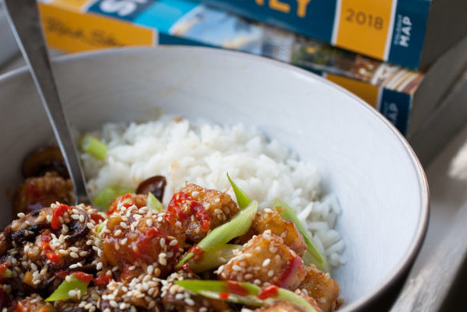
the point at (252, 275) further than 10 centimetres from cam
yes
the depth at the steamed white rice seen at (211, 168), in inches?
15.1 inches
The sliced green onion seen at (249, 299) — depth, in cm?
29.8 centimetres
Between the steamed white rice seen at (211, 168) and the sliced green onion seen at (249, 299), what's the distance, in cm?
9.6 centimetres
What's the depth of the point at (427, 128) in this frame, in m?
0.427 metres
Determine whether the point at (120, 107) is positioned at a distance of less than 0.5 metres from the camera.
yes
